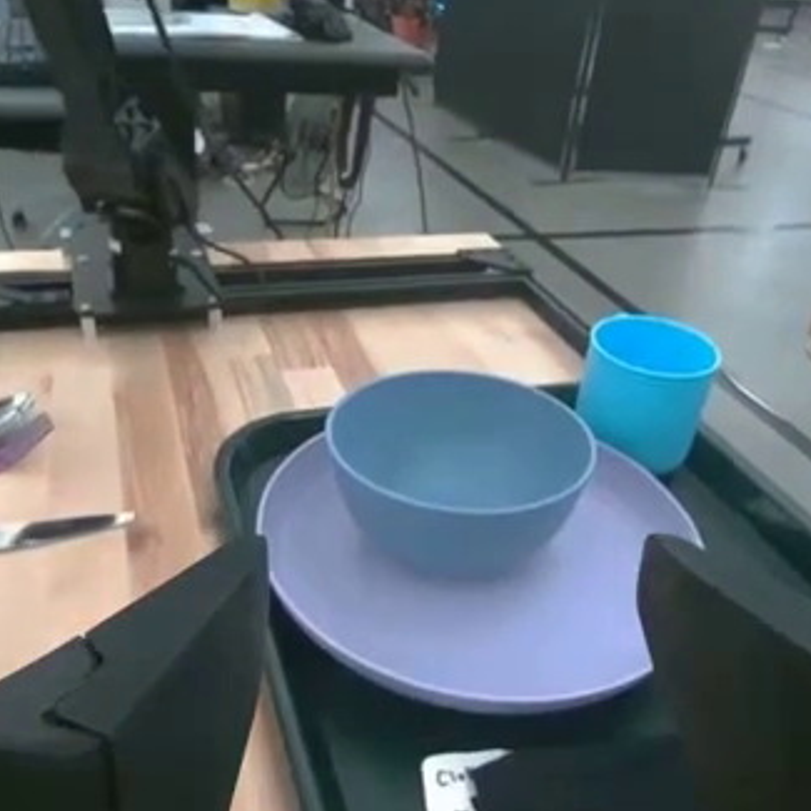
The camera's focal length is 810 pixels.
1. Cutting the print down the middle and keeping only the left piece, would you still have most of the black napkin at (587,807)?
no
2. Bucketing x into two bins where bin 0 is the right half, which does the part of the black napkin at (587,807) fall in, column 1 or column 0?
column 0
